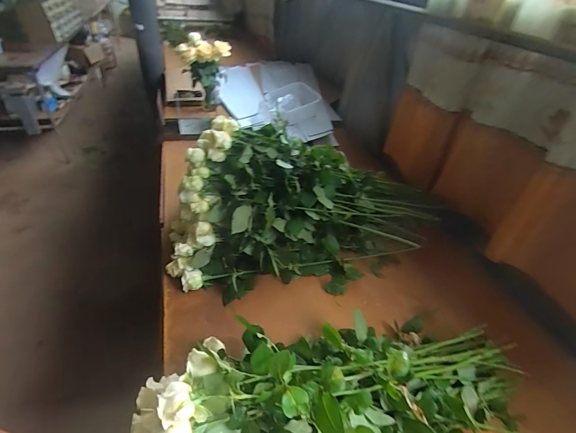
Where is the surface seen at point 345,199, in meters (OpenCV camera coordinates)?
(0.170, -0.051, 0.963)

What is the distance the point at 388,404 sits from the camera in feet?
1.749

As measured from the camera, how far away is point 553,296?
0.797 metres

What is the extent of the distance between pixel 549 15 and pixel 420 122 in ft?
1.605

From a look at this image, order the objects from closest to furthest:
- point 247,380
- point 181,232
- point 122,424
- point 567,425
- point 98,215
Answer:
point 247,380
point 567,425
point 181,232
point 122,424
point 98,215

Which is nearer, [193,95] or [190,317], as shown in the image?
[190,317]

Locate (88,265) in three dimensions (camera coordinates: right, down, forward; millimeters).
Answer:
(-1099, 269, 1813)

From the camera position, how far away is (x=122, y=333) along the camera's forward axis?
5.739 feet

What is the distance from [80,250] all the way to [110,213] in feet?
0.817

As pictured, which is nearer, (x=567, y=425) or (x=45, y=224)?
(x=567, y=425)

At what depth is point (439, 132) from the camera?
1.175m

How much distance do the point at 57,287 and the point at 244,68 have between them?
5.929ft

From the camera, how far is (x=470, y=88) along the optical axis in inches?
39.98

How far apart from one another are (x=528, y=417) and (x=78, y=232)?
6.702ft

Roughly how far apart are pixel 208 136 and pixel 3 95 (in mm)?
1998

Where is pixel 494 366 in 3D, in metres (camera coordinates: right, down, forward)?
(0.411, 0.299, 0.652)

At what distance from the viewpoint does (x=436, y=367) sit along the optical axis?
607 millimetres

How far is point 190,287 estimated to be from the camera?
810 millimetres

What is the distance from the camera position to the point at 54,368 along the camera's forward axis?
1576mm

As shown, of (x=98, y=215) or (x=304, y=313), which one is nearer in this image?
(x=304, y=313)

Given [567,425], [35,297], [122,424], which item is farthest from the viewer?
[35,297]

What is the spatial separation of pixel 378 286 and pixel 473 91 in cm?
66.3

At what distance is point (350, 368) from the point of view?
545mm
